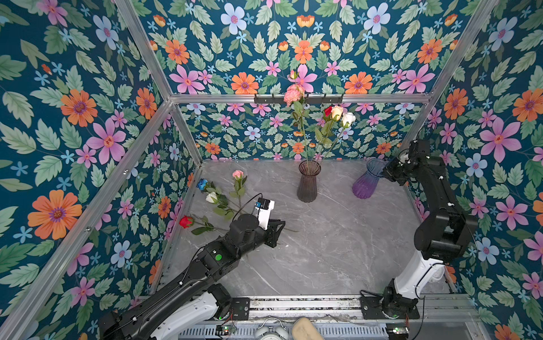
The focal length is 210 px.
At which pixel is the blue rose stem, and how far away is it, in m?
(202, 184), 1.048 m
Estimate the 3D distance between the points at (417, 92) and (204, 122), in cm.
102.4
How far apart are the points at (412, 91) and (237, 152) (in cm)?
93.2
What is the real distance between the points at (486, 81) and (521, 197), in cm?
40.0
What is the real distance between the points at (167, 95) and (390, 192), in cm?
116.8
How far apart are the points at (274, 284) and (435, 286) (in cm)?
62.3
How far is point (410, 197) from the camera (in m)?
1.12
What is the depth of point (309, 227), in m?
0.96
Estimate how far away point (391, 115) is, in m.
1.03
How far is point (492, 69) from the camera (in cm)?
68.4
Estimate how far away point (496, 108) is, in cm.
67.5
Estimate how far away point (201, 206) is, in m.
1.03
